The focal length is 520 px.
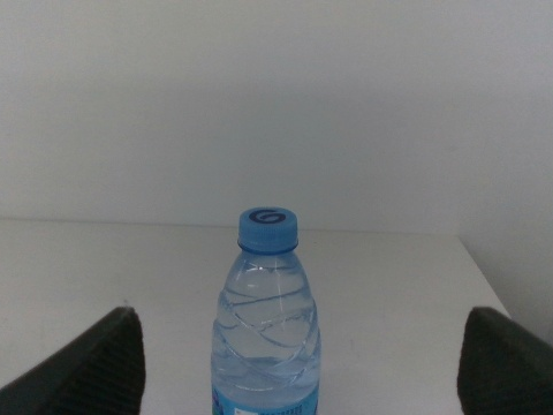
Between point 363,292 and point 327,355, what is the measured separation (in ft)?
0.364

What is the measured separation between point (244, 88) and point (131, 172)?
0.575ft

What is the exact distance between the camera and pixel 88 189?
0.652 m

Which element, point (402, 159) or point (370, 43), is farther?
point (402, 159)

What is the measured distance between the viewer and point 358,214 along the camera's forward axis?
2.144ft

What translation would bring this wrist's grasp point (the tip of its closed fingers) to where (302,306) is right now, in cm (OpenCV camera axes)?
(0.7, 2.1, 15.6)

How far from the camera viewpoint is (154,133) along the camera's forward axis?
2.043ft

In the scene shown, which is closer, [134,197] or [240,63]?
[240,63]

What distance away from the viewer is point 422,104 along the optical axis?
23.52 inches

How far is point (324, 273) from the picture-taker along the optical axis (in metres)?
0.545

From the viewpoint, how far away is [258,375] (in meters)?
0.274

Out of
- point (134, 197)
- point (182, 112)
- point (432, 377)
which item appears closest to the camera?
point (432, 377)

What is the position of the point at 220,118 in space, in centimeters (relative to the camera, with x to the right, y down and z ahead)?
(-6.6, -10.5, 61.3)

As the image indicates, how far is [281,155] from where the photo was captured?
628mm

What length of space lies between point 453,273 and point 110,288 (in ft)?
1.179

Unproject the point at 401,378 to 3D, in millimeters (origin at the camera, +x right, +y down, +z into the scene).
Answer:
(96, 132, 404)

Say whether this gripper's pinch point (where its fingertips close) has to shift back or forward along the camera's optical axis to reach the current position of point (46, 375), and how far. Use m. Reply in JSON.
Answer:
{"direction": "back", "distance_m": 0.033}

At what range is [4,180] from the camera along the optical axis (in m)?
0.653

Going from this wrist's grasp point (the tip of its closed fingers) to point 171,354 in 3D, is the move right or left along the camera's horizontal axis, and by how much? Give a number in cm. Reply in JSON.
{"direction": "left", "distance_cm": 8.9}

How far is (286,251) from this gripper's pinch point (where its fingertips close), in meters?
0.141

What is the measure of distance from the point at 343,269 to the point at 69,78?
379mm

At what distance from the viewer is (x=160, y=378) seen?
15.20 inches

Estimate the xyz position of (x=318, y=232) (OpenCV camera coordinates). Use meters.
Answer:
(0.052, 0.031, 0.646)

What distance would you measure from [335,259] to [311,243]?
4.5 cm

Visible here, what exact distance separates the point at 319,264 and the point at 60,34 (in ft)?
1.264

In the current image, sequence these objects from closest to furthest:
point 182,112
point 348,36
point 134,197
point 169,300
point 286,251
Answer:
point 286,251 < point 169,300 < point 348,36 < point 182,112 < point 134,197
